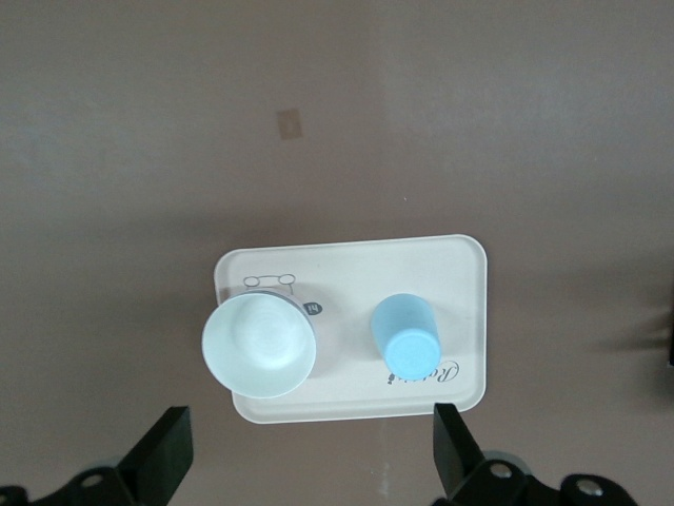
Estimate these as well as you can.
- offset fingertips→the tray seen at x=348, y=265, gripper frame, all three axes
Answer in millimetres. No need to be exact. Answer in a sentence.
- The fingertips will meet the tray after a gripper-frame move of 19 millimeters right, 27 millimeters up and 304 millimeters forward.
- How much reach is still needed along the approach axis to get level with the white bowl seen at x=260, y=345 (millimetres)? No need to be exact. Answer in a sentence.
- Looking down the gripper's axis, the fingertips are behind the white bowl by 300 millimeters.
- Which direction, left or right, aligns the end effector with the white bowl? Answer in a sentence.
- With respect to the fingers, the white bowl is located on the left.
